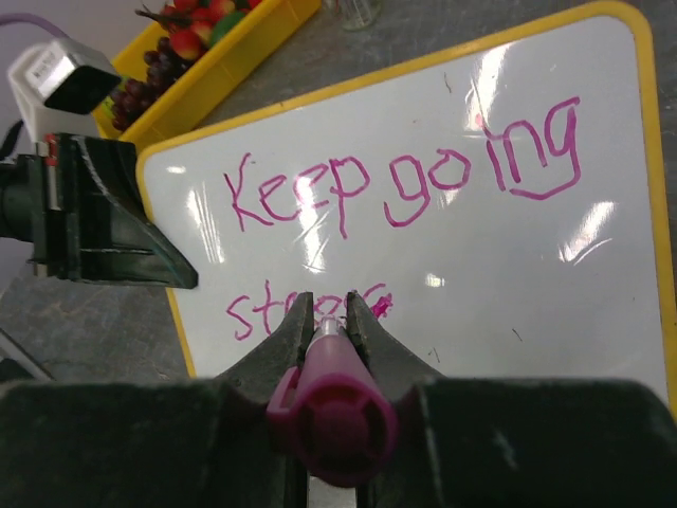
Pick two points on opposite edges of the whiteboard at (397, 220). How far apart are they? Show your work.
True size ≈ 29.3 cm
Edges: (170, 240), (665, 198)
Apparent size = sqrt((665 - 170)^2 + (240 - 198)^2) = 497 px
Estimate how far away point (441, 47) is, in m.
0.443
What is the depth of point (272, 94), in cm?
53.7
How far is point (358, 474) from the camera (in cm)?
6.1
